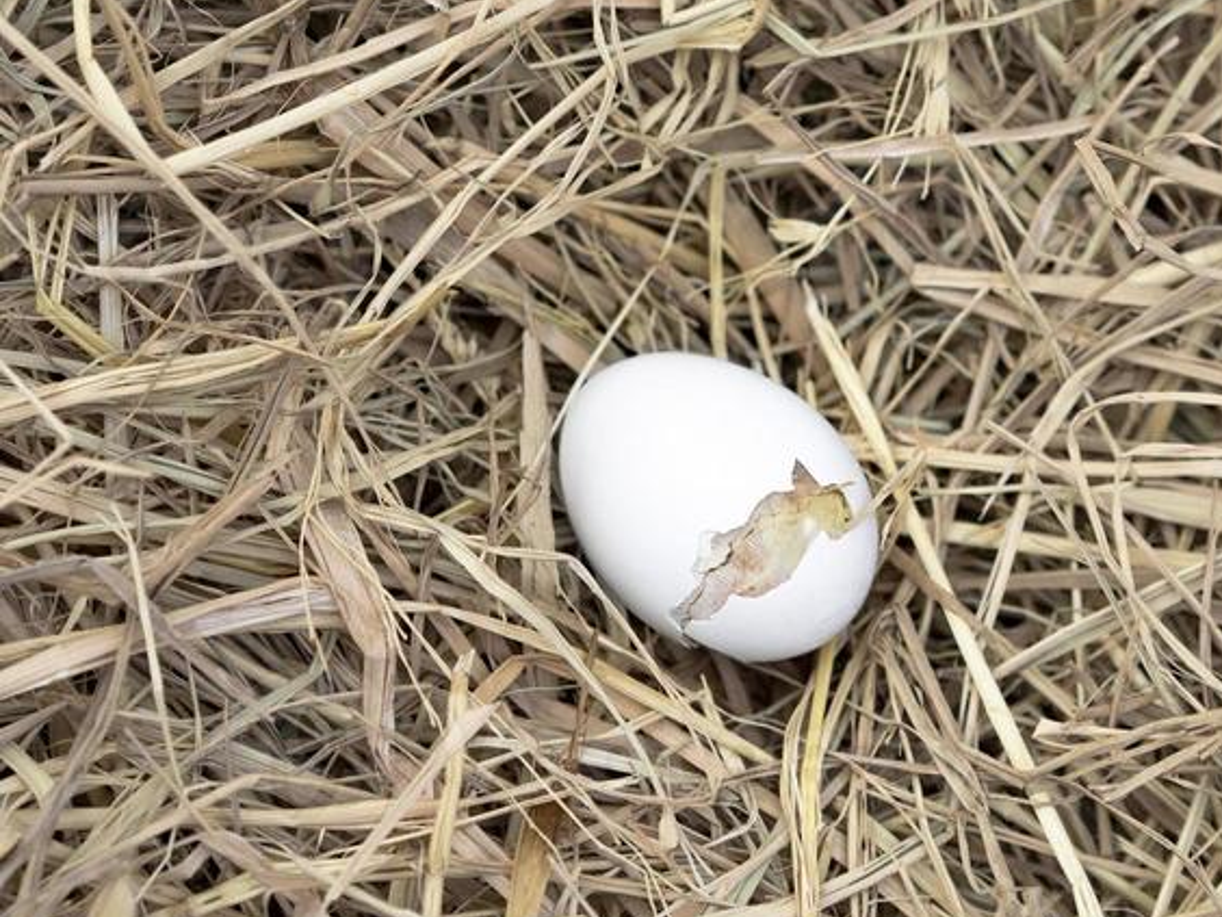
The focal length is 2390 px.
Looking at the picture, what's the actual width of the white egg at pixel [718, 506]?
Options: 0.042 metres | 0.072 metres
0.042 metres

